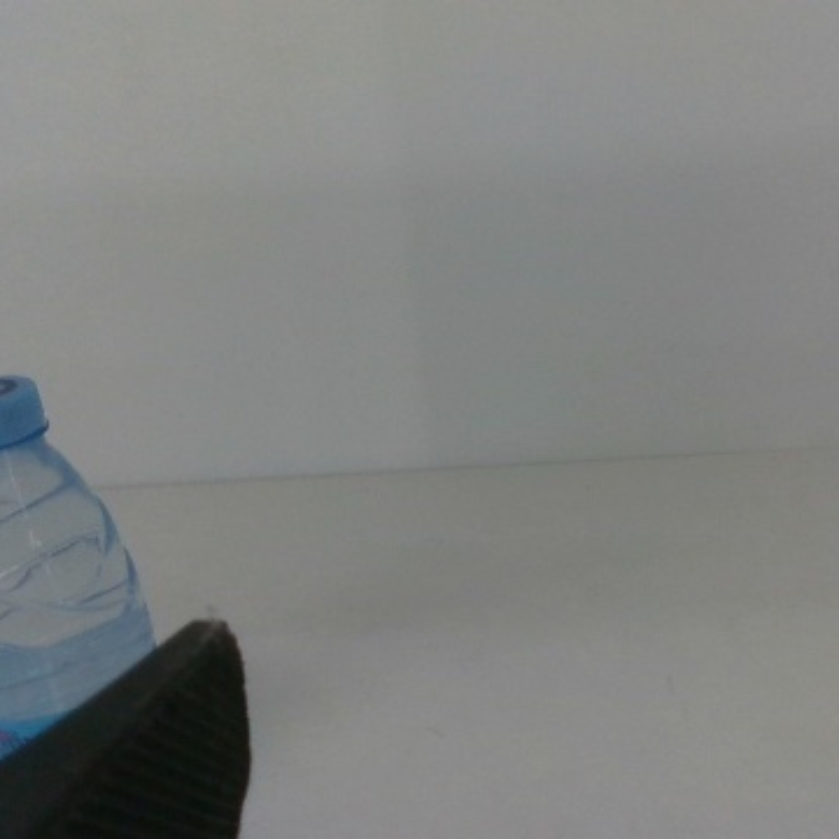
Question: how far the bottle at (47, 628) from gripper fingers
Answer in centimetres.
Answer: About 27.1cm.

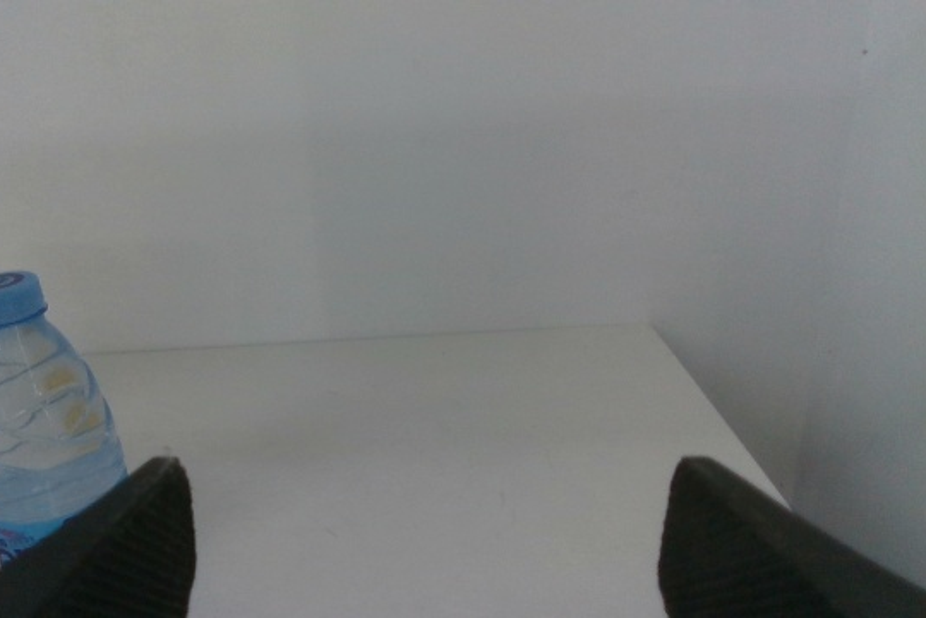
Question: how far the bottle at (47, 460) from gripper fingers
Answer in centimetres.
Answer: About 27.1cm.

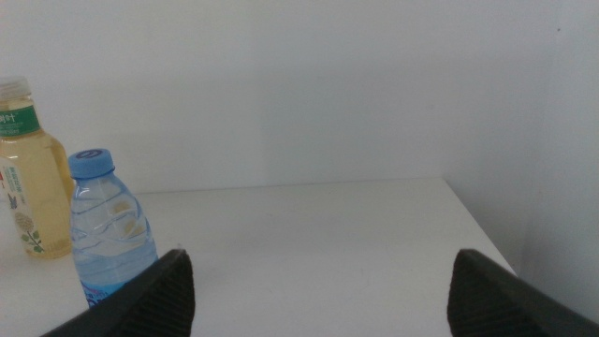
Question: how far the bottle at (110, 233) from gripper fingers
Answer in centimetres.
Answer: About 26.9cm.

